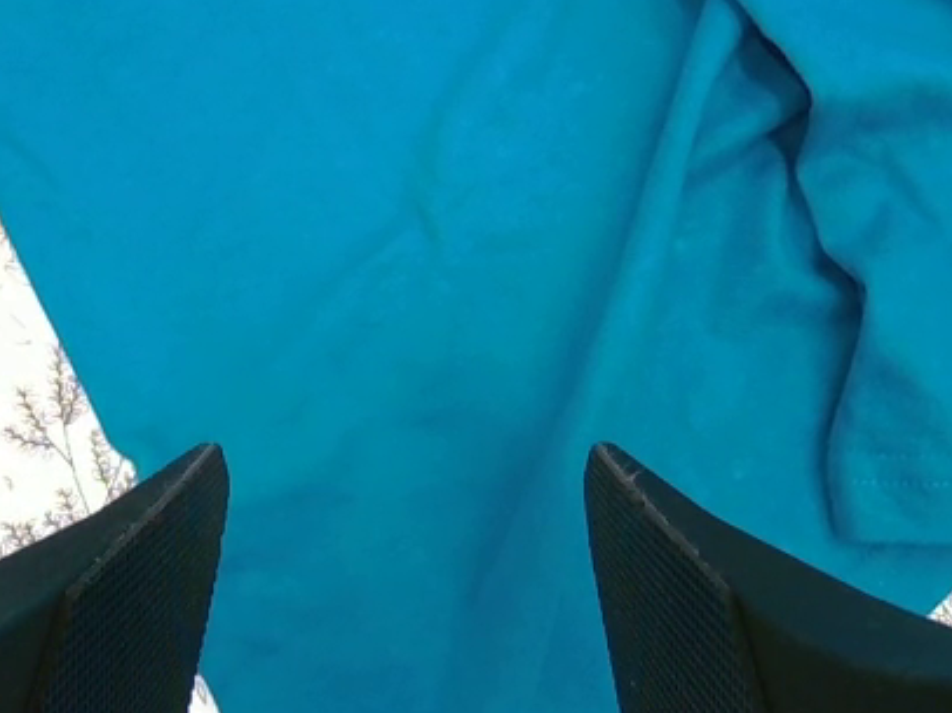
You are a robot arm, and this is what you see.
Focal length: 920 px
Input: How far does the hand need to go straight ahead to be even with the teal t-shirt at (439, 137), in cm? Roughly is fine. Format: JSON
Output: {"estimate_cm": 13}
